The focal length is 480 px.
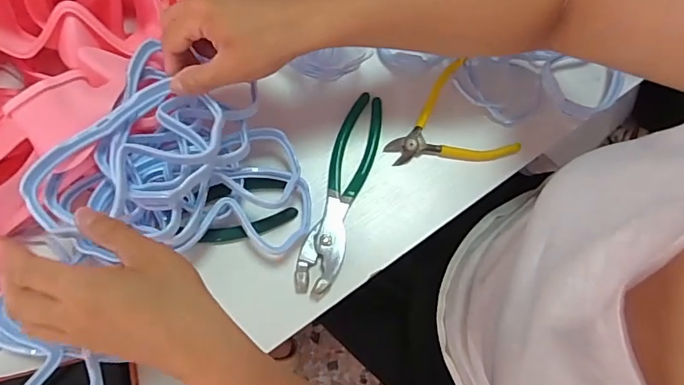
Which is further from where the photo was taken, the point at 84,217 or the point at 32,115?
the point at 32,115

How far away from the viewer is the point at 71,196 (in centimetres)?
39.8

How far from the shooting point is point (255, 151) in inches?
18.61

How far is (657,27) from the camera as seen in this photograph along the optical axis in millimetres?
289

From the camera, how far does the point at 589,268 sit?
0.896ft

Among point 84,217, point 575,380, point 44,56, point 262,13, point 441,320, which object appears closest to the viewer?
point 575,380

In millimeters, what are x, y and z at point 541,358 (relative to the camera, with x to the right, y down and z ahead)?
(117, 97, 280)

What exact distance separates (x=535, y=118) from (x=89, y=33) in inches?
16.48

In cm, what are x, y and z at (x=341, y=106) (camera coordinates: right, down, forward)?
(0.0, -8.8, 49.1)

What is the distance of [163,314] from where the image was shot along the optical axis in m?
0.274

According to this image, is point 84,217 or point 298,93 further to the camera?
point 298,93

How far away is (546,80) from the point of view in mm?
488

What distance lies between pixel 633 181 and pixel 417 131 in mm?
223

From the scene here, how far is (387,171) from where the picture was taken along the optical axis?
1.556 feet

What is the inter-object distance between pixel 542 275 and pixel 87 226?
0.944 ft

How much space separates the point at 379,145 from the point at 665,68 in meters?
0.247

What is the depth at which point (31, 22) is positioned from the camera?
1.351 ft

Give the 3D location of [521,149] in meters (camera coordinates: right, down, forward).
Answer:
(0.178, -0.043, 0.476)

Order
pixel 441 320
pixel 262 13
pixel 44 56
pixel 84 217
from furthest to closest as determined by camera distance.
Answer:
pixel 441 320
pixel 44 56
pixel 262 13
pixel 84 217

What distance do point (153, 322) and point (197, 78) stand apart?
0.176 m

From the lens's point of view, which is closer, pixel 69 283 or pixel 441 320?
pixel 69 283

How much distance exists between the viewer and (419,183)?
476 mm

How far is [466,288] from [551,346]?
0.728 ft
